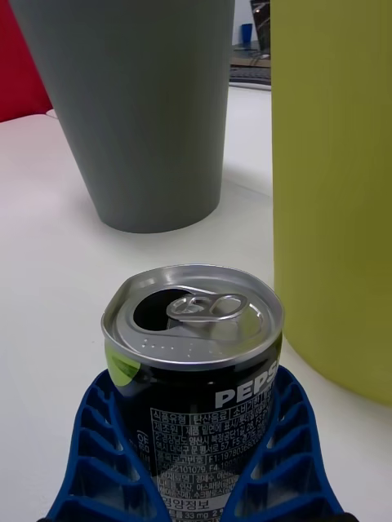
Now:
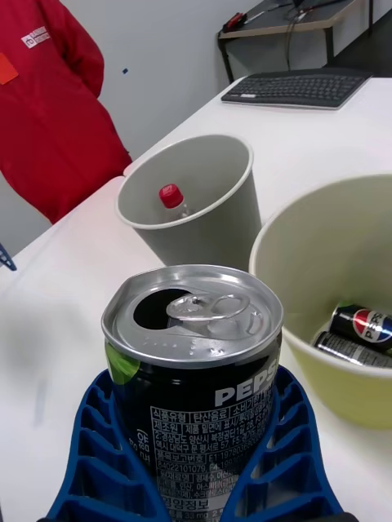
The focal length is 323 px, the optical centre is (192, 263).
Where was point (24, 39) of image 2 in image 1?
out of view
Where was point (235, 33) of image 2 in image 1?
hidden
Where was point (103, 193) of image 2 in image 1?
[12, 125]
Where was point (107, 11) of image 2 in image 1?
out of view
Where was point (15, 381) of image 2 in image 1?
out of view
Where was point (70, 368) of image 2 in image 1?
out of view
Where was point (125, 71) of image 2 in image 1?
hidden
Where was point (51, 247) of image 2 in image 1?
out of view
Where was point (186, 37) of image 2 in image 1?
hidden
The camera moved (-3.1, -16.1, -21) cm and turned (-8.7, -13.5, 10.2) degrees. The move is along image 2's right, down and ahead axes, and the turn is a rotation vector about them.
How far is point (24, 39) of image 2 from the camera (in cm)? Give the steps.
Same point in image 1: out of view, so can't triangulate
Depth by eye ≈ 84.0 cm
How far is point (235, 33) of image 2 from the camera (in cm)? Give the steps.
Same point in image 1: hidden, so can't triangulate
Depth by eye ≈ 190.1 cm
